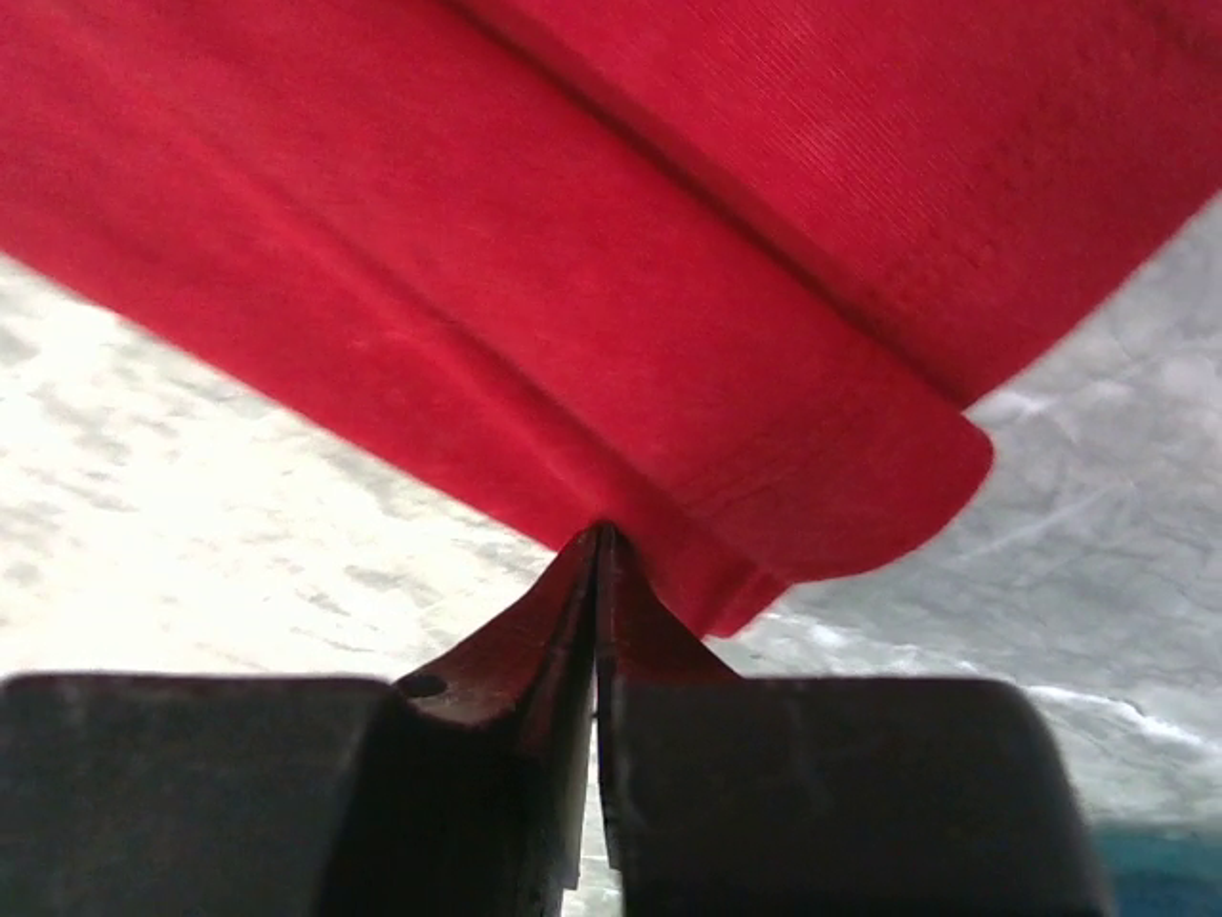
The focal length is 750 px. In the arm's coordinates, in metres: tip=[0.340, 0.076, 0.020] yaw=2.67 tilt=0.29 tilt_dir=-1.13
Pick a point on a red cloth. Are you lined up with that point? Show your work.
Red cloth: at (680, 268)
Where the gripper would land: (607, 526)
Gap right in the image: about 0.013 m
Gap up in the image: about 0.062 m
Image right, in the arm's axes = (cos(yaw), sin(yaw)) = (cos(2.67), sin(2.67)) = (-0.891, 0.454)
Image up, in the arm's axes = (-sin(yaw), cos(yaw)) = (-0.454, -0.891)
Move = gap right * image right + gap up * image up = 0.013 * (-0.891, 0.454) + 0.062 * (-0.454, -0.891) = (-0.040, -0.049) m
Goal = tip + move = (0.340, 0.076) + (-0.040, -0.049) = (0.300, 0.027) m
Distance to move = sqrt((-0.040)^2 + (-0.049)^2) = 0.063 m
Lined up (within 0.02 m)? 0.063 >= 0.02, so no
